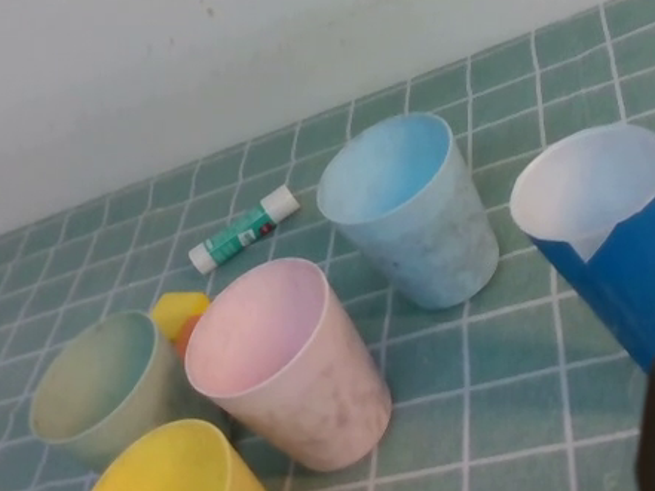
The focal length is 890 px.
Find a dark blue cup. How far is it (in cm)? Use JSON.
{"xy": [623, 244], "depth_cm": 29.9}
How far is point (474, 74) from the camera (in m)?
0.65
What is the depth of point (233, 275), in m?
0.63
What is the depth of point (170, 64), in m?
0.71
